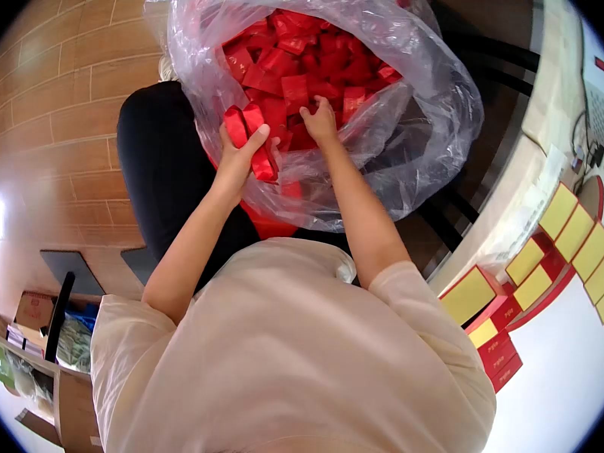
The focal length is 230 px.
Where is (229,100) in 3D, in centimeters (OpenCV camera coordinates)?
(-12.9, -22.7, 36.0)

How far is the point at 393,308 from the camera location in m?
0.23

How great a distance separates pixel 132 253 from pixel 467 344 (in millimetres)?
1286

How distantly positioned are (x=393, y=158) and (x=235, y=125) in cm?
32.8

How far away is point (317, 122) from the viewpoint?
408 millimetres

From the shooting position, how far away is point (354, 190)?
35.0cm

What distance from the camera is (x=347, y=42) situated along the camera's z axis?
43.4 centimetres

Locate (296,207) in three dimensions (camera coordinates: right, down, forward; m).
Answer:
(-0.010, -0.036, 0.443)

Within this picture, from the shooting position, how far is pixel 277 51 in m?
0.39

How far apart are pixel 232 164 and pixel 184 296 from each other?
0.650 feet

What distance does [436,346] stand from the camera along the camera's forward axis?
17.1cm

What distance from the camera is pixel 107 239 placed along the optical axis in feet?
2.76

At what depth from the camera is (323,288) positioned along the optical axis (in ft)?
0.90

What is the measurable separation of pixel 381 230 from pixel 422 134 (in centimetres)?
25.9

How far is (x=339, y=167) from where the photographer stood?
14.66 inches

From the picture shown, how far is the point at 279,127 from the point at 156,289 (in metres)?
0.41

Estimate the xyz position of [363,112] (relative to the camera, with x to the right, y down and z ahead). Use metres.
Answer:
(0.143, -0.266, 0.482)
